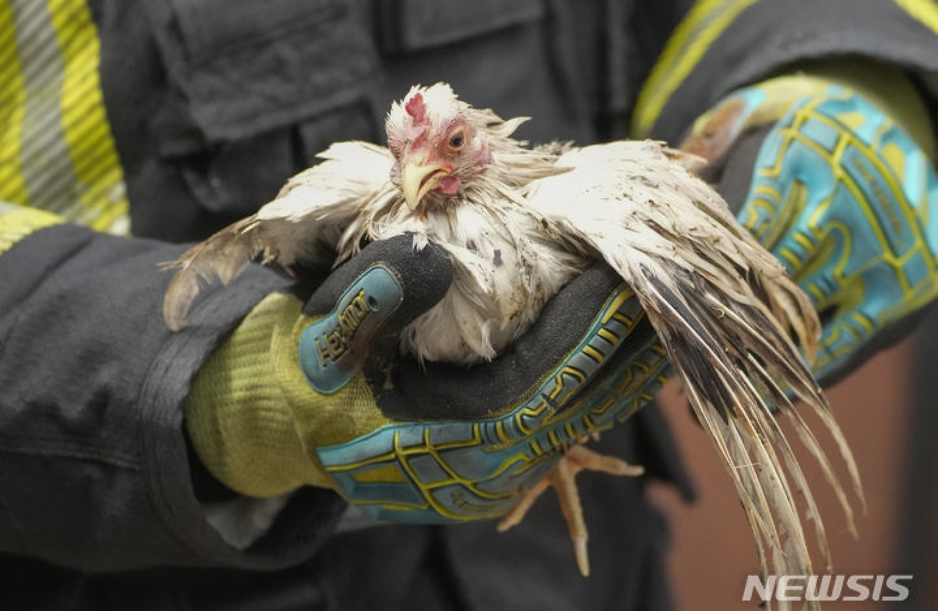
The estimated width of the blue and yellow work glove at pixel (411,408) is 4.9 in.
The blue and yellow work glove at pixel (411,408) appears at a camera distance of 26.8 in.
